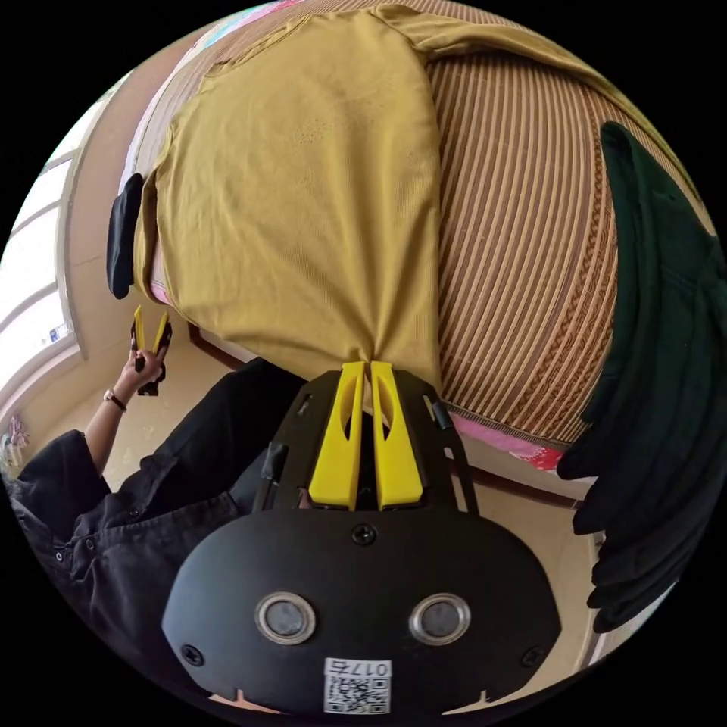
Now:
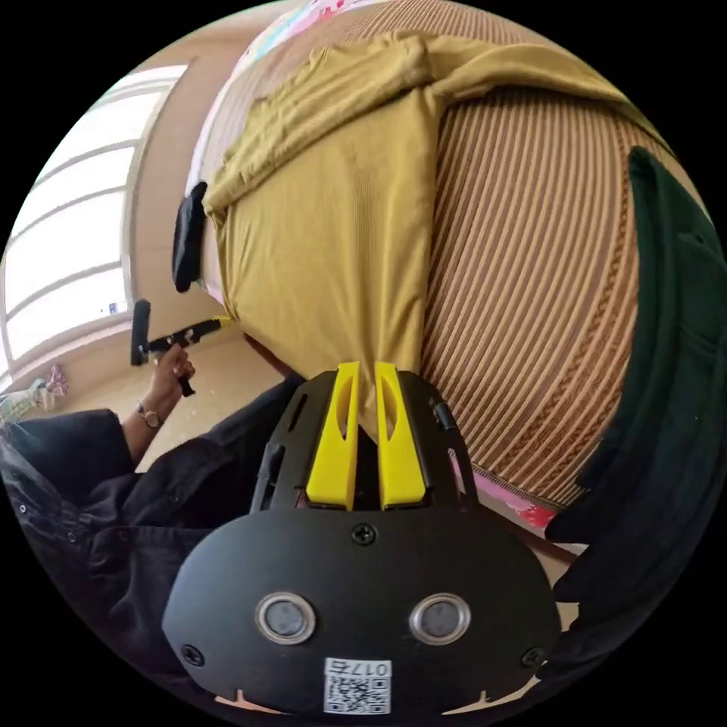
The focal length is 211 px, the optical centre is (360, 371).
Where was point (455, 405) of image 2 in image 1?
[463, 362]
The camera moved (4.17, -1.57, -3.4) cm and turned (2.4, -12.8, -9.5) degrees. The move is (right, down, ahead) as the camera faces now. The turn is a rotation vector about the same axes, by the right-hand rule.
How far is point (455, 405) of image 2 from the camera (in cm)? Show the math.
Match in image 1: (463, 362)
Lens distortion: small
With the camera's turn undone = (463, 362) rotated by (-2.4, 12.8, 9.5) degrees = (529, 394)
Parallax in x = 529 - 455 = 74 px
Pixels from centre = 529 - 360 = 169 px
Depth = (focal length * move right - pixels from centre * move ahead) / parallax = (211 * 4.17 - 169 * (-3.4)) / 74 = (879.87 - (-574.6)) / 74 = 1454.47 / 74 = 19.7 cm
